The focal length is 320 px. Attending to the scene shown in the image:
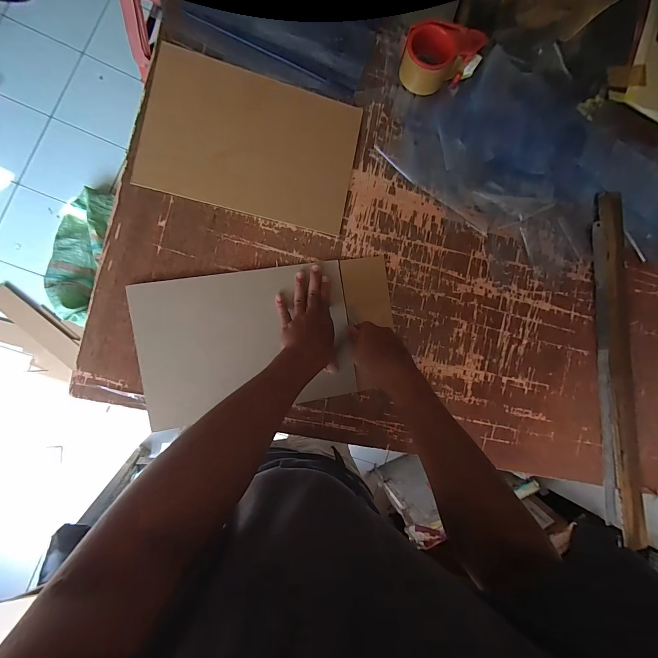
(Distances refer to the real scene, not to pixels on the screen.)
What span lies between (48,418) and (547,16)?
6.694ft

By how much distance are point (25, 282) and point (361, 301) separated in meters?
1.463

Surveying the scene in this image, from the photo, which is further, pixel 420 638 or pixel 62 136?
pixel 62 136

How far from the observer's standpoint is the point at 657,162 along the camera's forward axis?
688 mm

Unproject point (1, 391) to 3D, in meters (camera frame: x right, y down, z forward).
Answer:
(-1.302, 0.249, 1.293)

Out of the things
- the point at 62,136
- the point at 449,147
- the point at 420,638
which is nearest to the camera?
the point at 420,638

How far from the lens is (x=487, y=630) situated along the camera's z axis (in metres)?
0.242

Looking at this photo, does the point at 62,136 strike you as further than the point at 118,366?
Yes

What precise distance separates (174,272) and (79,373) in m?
0.213

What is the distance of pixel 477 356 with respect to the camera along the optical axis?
0.623 meters

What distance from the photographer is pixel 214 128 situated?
1.764ft

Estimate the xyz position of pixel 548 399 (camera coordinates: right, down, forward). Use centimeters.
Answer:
(44.1, 14.2, 65.4)

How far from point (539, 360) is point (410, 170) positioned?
0.448m

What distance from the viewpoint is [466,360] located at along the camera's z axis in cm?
61.9

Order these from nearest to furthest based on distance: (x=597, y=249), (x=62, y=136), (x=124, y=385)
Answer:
(x=124, y=385) → (x=597, y=249) → (x=62, y=136)

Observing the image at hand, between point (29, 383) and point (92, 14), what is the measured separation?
1584mm

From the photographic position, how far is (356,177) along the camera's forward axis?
0.585 metres

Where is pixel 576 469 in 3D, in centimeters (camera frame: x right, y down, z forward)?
(50.3, 28.5, 66.0)

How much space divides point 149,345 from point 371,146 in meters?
0.516

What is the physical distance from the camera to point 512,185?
2.042ft

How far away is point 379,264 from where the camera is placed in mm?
591

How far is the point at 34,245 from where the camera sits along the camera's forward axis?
129.5 centimetres

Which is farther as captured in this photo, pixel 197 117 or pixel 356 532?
pixel 197 117
